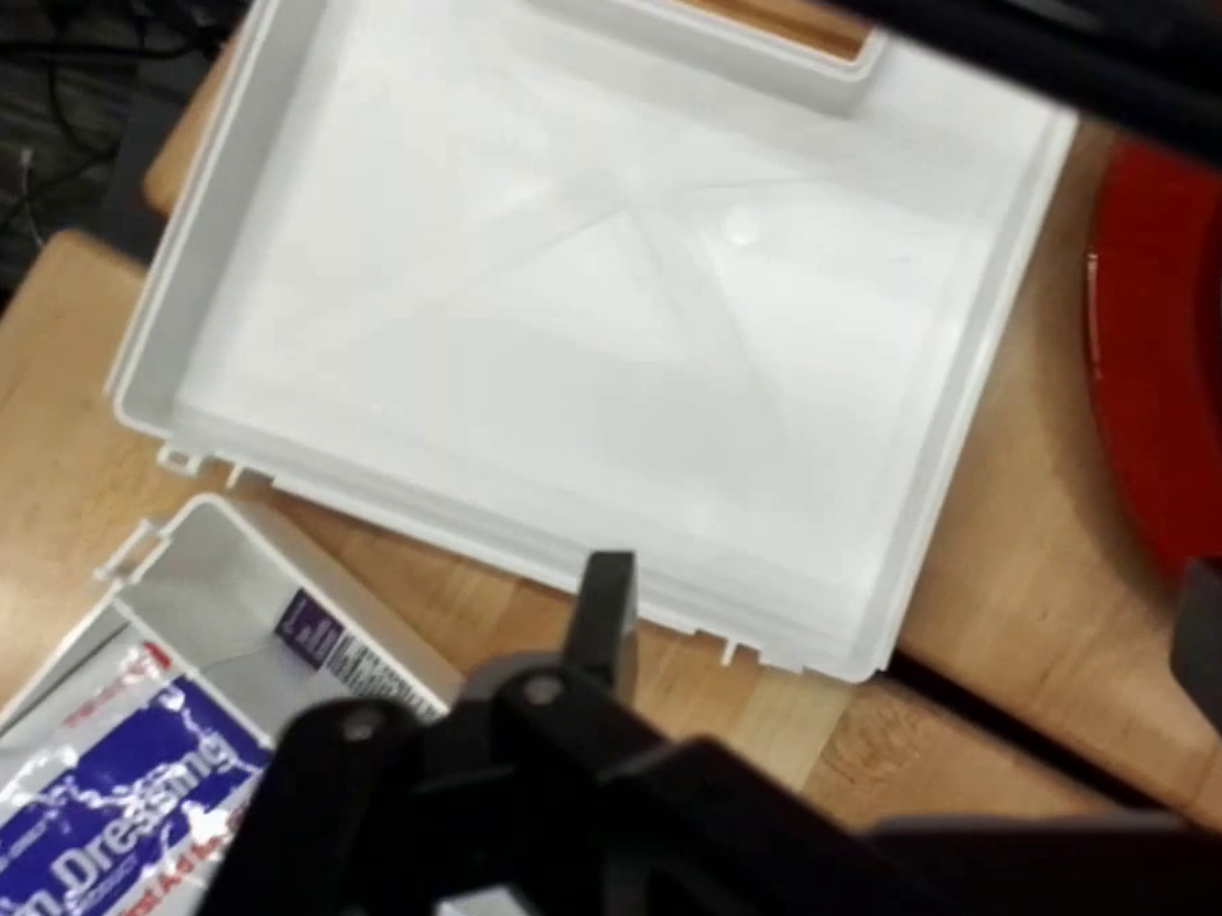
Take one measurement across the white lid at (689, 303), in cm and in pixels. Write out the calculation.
Actual span: about 24.3 cm
Edge pixels: (206, 129), (976, 407)
Apparent span = sqrt((976 - 206)^2 + (407 - 129)^2) = 819 px
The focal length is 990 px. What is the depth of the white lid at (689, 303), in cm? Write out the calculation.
Distance from the camera = focal length * actual span / apparent span = 990 * 24.3 / 819 = 29.4 cm
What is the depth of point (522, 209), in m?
0.309
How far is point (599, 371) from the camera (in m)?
0.307
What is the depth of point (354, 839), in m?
0.088
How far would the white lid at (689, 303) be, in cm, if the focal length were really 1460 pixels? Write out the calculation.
Distance from the camera = focal length * actual span / apparent span = 1460 * 24.3 / 819 = 43.3 cm
